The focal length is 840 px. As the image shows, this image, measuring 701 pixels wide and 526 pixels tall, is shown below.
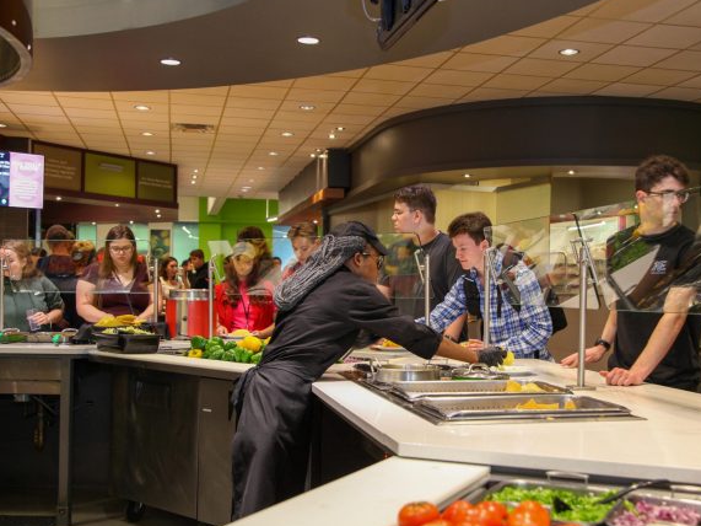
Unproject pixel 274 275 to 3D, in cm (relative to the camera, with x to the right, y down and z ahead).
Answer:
(-47, 8, 528)

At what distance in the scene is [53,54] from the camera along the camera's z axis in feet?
22.3

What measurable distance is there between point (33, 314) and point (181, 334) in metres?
0.93

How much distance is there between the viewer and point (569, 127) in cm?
849

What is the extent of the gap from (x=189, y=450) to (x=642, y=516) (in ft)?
10.7

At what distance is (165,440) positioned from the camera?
458 cm

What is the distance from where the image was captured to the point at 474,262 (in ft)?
13.7

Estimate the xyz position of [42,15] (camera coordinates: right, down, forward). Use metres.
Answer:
(-2.31, -1.86, 6.51)

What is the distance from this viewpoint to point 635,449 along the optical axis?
189cm

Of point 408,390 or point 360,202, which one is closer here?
point 408,390

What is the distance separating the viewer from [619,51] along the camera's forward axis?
22.3 feet

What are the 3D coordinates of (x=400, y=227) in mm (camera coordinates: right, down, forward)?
(288, -199, 4808)

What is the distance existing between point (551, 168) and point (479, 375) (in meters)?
5.99

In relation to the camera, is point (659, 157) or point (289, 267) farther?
point (289, 267)

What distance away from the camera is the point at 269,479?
3230mm

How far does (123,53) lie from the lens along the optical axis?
22.2 feet

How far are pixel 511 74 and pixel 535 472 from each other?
636cm

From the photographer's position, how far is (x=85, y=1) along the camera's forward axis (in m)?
6.37

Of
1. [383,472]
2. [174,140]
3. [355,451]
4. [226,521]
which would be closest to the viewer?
[383,472]

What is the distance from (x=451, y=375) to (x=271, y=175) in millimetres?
12415

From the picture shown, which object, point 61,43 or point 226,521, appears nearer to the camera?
point 226,521

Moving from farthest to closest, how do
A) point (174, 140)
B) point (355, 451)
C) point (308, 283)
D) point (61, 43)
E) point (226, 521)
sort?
point (174, 140) → point (61, 43) → point (226, 521) → point (308, 283) → point (355, 451)

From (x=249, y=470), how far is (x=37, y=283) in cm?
289
